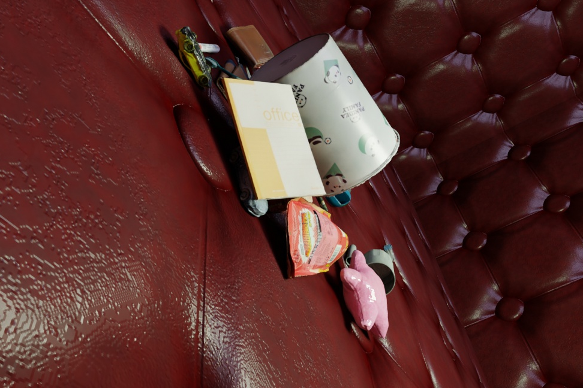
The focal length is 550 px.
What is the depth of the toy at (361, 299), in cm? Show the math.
Endpoints: (356, 249), (371, 332)
Real size ≈ 16.6 cm
Apparent size = sqrt((371 - 356)^2 + (332 - 249)^2) = 84 px
Depth = focal length * real size / apparent size = 550 * 16.6 / 84 = 108.7 cm
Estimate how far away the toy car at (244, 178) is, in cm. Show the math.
Endpoints: (231, 152), (263, 215)
Real size ≈ 11.1 cm
Apparent size = sqrt((263 - 231)^2 + (215 - 152)^2) = 71 px
Depth = focal length * real size / apparent size = 550 * 11.1 / 71 = 86.0 cm
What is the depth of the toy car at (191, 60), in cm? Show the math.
Endpoints: (181, 28), (208, 87)
Real size ≈ 10.5 cm
Apparent size = sqrt((208 - 181)^2 + (87 - 28)^2) = 65 px
Depth = focal length * real size / apparent size = 550 * 10.5 / 65 = 88.8 cm
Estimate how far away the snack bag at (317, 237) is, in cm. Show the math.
Endpoints: (302, 198), (302, 276)
Real size ≈ 13.2 cm
Apparent size = 276 - 198 = 78 px
Depth = focal length * real size / apparent size = 550 * 13.2 / 78 = 93.1 cm
